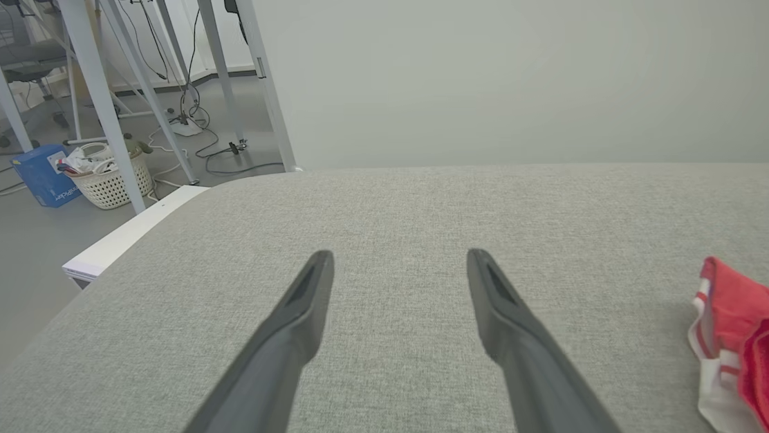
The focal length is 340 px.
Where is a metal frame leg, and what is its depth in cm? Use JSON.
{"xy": [80, 23], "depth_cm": 74.5}
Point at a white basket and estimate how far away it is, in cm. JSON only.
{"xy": [102, 187], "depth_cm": 116.9}
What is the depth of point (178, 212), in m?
0.410
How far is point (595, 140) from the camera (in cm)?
56.8
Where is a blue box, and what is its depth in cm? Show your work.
Pixel: (52, 187)
Edge pixels: (35, 148), (59, 205)
Apparent span = sqrt((59 - 35)^2 + (205 - 148)^2) = 62 px
True span ≈ 23.0 cm
Depth = focal length * true span / apparent span = 340 * 23.0 / 62 = 126.1 cm
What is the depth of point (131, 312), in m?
0.258
